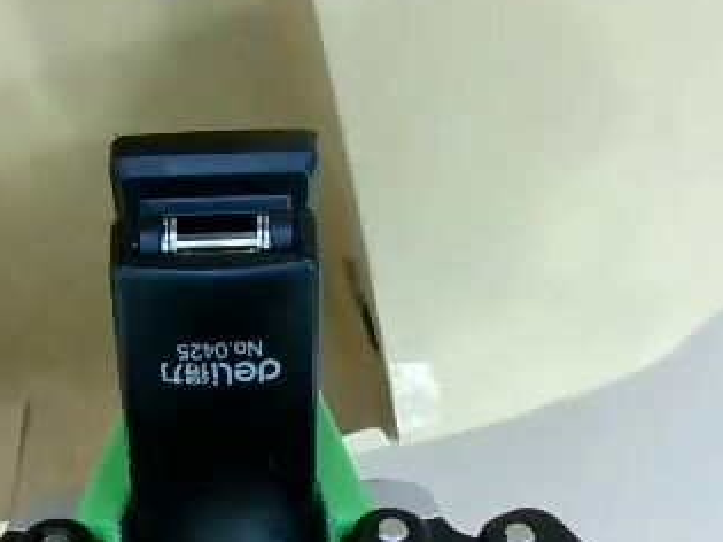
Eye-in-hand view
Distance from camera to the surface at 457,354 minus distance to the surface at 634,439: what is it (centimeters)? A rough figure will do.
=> Roughly -18 centimetres.
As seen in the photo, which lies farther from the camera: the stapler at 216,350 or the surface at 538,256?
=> The surface at 538,256.
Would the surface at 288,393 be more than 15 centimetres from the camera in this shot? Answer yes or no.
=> No.
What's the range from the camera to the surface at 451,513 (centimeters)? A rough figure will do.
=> Roughly 40 centimetres.
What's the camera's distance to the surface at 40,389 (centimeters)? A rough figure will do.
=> Roughly 28 centimetres.
